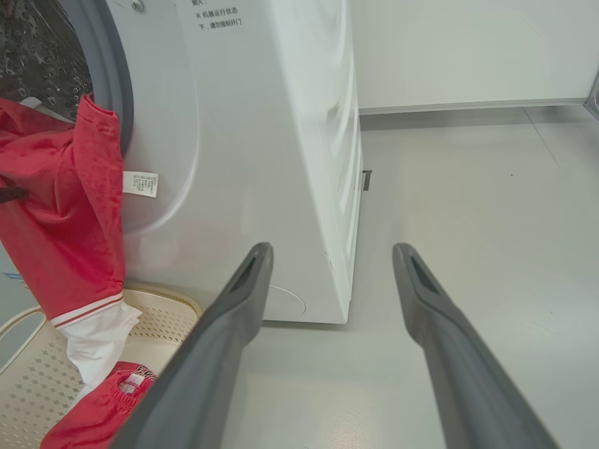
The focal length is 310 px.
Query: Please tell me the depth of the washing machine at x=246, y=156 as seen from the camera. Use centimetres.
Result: 27.1
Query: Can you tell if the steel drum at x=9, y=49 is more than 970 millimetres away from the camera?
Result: no
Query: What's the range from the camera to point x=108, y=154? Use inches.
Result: 11.6
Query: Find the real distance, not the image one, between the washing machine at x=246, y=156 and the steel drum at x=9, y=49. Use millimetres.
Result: 528
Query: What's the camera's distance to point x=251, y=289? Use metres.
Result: 0.087
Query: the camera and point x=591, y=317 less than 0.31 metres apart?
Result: no
